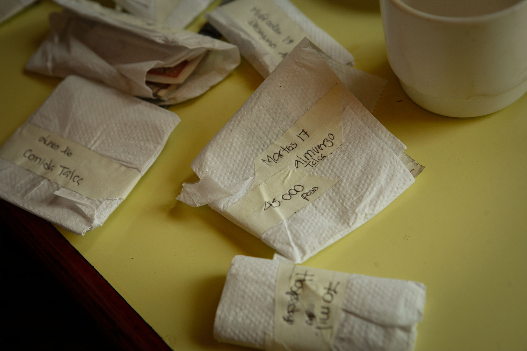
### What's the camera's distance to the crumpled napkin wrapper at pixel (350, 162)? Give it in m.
Seen from the camera, the crumpled napkin wrapper at pixel (350, 162) lies at a depth of 0.269 m.

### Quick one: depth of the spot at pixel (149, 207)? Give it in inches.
The spot at pixel (149, 207) appears at a camera distance of 11.3 in.

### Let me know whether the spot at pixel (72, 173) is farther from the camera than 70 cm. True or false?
false

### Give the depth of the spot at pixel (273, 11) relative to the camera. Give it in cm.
The spot at pixel (273, 11) appears at a camera distance of 34.3 cm.

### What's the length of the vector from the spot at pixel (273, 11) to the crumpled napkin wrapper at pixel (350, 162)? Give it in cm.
The spot at pixel (273, 11) and the crumpled napkin wrapper at pixel (350, 162) sit about 12.3 cm from each other.

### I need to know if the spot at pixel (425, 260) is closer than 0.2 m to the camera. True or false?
false

